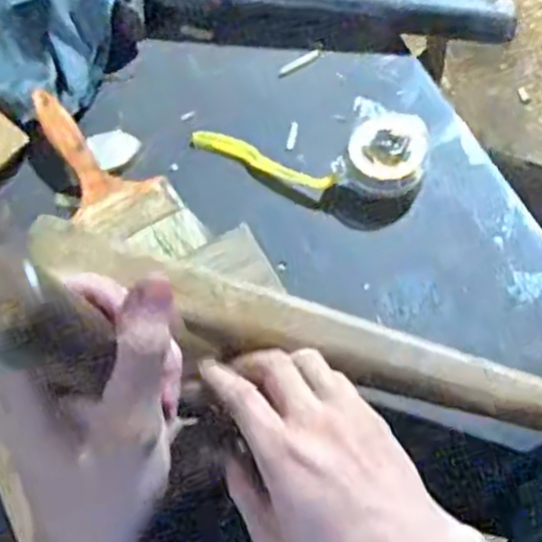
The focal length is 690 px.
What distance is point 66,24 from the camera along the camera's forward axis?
58.8cm

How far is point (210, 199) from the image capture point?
52.5 cm

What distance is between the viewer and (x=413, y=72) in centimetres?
56.7

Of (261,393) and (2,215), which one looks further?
(2,215)

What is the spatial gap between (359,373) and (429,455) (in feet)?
0.251

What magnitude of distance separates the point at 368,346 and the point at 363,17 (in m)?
0.303

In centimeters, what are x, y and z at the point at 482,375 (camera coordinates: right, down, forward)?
(12.2, 6.0, 38.5)

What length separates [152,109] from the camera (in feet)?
1.887

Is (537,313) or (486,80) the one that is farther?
(486,80)

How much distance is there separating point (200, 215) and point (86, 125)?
127mm

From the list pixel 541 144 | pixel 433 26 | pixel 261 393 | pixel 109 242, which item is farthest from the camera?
pixel 541 144

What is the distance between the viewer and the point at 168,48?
605 millimetres

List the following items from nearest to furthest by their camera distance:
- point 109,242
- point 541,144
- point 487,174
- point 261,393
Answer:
1. point 261,393
2. point 109,242
3. point 487,174
4. point 541,144

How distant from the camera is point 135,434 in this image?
277 millimetres

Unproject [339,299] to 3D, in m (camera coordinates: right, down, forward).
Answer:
(0.049, 0.020, 0.479)

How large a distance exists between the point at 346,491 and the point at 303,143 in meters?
0.299

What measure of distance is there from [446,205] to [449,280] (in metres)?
0.063

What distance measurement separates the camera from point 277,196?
52.6cm

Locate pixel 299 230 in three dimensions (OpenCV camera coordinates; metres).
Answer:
(0.023, -0.030, 0.512)

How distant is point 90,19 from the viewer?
23.01 inches

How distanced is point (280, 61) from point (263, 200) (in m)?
0.136

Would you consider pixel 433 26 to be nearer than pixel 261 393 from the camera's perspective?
No

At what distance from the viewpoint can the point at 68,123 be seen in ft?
1.802
